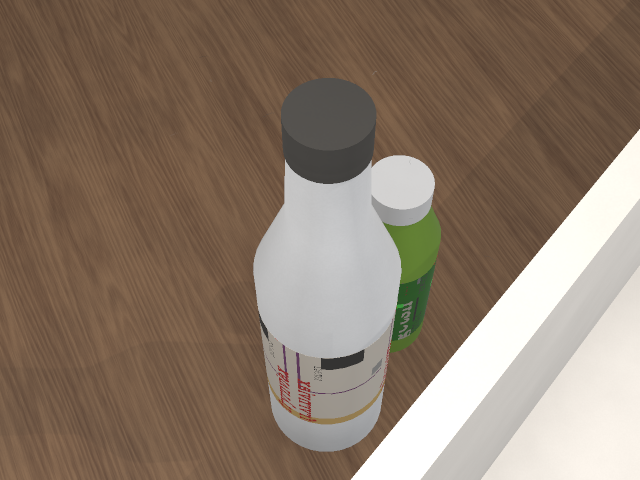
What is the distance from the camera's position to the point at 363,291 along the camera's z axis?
32.1cm

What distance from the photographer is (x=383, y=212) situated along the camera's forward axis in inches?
14.80

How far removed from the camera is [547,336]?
27.6 centimetres

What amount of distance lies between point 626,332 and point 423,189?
179 mm

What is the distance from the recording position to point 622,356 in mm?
470

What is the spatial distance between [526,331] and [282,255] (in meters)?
0.108

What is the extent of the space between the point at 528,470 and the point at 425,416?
0.778 feet

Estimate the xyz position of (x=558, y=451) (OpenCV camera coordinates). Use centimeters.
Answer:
(12.4, 11.0, 44.1)

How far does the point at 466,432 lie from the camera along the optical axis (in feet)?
0.790

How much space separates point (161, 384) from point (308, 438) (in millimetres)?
90

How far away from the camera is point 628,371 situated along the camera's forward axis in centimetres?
46.5

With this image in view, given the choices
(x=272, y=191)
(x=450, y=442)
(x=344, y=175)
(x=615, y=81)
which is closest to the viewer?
(x=450, y=442)

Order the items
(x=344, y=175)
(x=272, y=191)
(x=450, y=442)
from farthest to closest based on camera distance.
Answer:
(x=272, y=191)
(x=344, y=175)
(x=450, y=442)

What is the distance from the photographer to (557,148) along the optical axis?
0.554 meters

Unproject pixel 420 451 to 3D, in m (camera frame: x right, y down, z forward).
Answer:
(0.026, 0.054, 0.219)

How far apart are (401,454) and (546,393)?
262mm

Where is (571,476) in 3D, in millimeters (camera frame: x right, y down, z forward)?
(128, 121, 434)

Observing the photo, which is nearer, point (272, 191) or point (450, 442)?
point (450, 442)

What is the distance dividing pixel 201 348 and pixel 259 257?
15.6 cm

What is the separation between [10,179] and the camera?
0.541 m

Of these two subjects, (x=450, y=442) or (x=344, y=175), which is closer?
(x=450, y=442)

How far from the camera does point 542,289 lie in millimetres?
245

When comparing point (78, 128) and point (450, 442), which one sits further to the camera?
point (78, 128)
